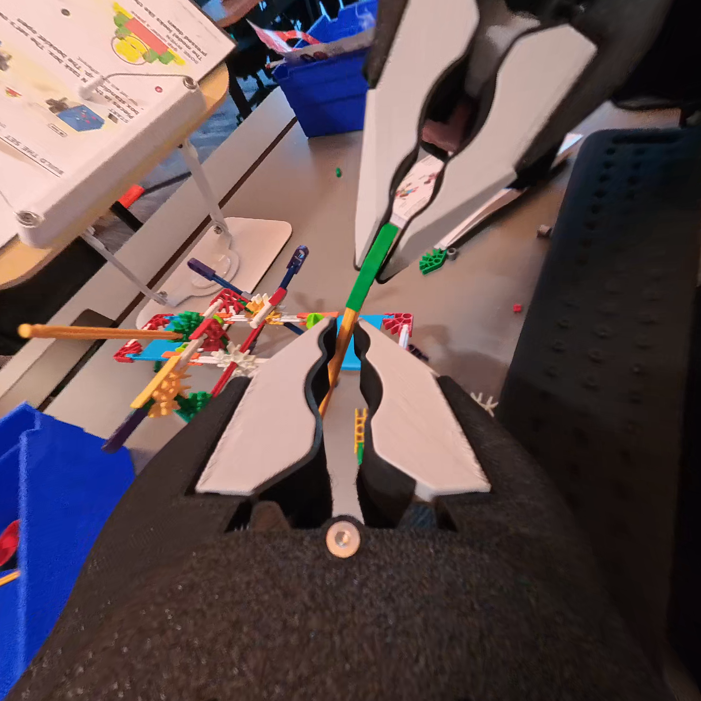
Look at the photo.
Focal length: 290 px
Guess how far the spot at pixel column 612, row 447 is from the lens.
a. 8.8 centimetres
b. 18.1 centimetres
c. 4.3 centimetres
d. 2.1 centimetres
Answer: b
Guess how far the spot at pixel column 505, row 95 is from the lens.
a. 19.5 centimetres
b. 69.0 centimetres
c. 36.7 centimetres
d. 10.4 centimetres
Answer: d
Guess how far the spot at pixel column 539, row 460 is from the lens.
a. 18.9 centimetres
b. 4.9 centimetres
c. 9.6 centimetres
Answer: a
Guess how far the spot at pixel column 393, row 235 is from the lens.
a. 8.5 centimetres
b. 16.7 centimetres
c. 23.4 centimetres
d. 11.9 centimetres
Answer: d
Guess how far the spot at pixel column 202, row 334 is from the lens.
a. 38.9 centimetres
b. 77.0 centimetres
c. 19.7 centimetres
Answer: c
